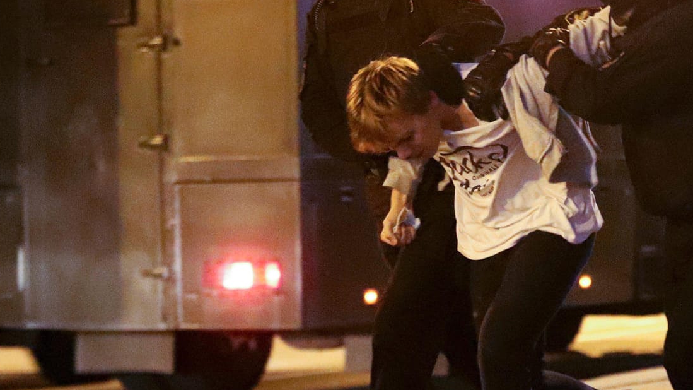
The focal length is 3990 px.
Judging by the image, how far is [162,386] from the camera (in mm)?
20703

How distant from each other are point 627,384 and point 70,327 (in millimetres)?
2616

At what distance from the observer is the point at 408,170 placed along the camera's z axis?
10.4 meters

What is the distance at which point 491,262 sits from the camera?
1035 cm

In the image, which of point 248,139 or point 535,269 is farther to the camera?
point 248,139

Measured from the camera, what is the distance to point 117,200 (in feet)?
60.1

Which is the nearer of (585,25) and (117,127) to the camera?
(585,25)

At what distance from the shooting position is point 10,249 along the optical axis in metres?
18.8

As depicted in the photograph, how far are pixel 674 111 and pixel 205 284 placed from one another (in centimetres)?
830

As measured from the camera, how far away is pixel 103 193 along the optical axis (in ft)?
60.4

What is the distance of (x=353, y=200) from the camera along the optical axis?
58.1ft

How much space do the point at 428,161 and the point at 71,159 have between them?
8114 millimetres

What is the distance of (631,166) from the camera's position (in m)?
10.0

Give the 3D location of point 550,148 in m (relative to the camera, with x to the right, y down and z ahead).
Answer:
(0.50, -0.11, 9.78)

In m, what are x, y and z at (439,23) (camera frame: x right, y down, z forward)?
(0.25, -0.46, 10.62)

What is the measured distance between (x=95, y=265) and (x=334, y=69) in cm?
752

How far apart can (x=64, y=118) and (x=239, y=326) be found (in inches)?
58.5

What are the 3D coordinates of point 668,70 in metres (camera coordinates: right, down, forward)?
(0.76, -0.29, 9.46)

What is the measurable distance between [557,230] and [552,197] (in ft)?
0.37

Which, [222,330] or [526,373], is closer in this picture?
[526,373]

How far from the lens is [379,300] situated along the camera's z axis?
35.1 ft
